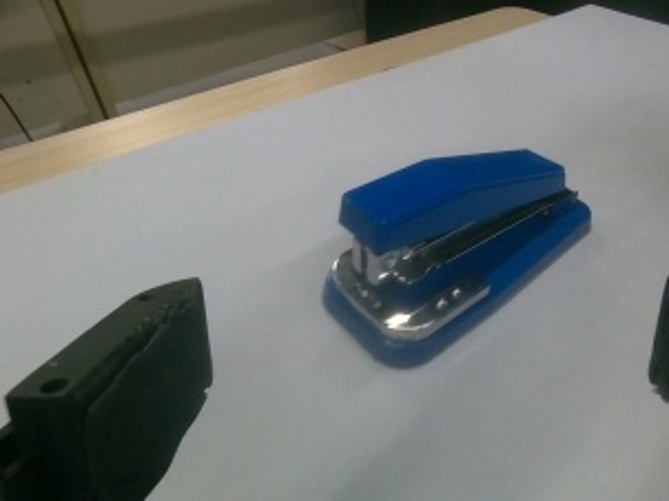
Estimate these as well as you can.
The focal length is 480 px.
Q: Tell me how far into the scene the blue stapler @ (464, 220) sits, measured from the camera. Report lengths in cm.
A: 18.0 centimetres.
